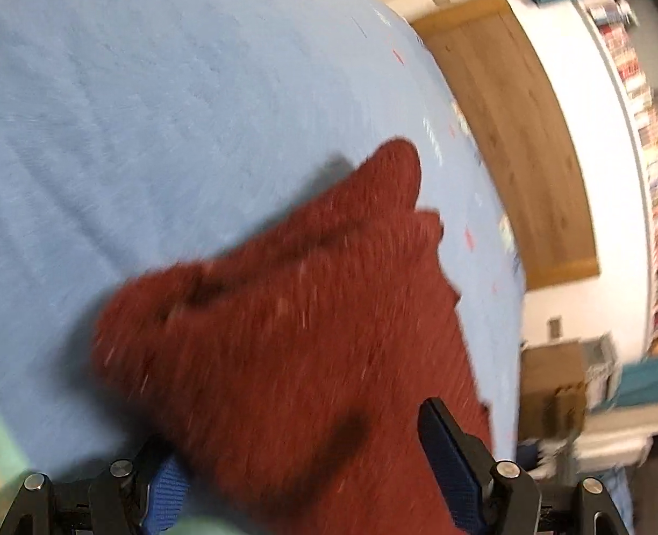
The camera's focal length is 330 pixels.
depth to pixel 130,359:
7.7 cm
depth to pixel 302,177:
17.9 cm
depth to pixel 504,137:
141.1 cm
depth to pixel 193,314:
9.2 cm
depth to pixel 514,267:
137.8 cm
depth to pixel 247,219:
14.2 cm
